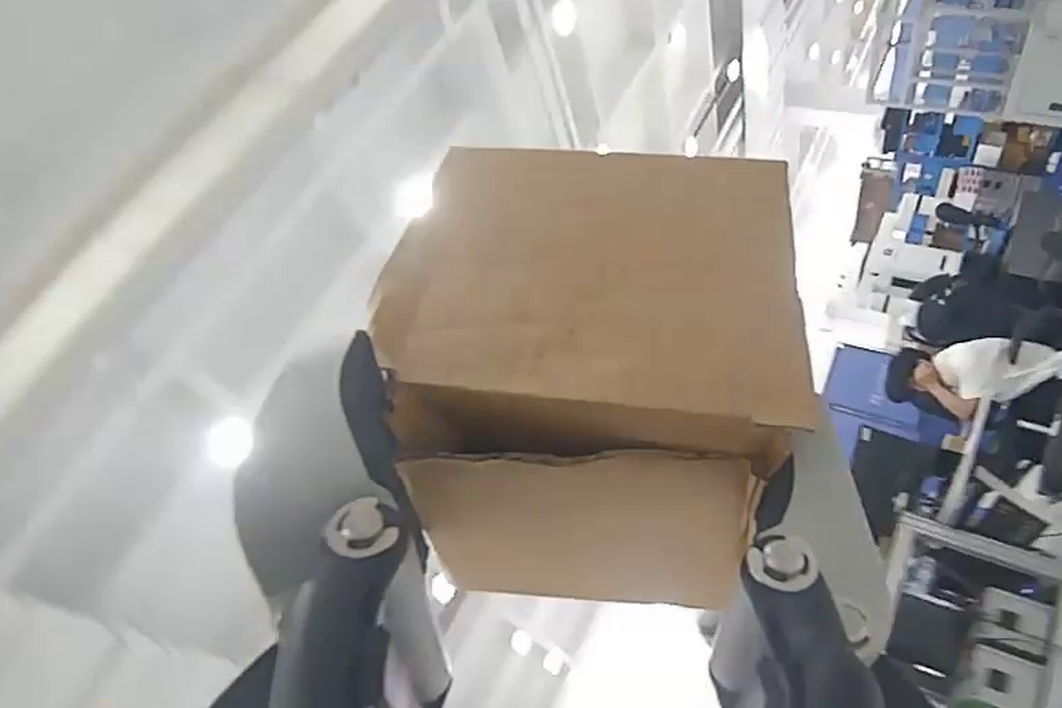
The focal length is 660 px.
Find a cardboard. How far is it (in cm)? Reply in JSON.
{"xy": [592, 345], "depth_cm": 11.0}
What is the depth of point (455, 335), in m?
0.114
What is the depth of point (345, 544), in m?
0.082
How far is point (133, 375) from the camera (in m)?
4.942
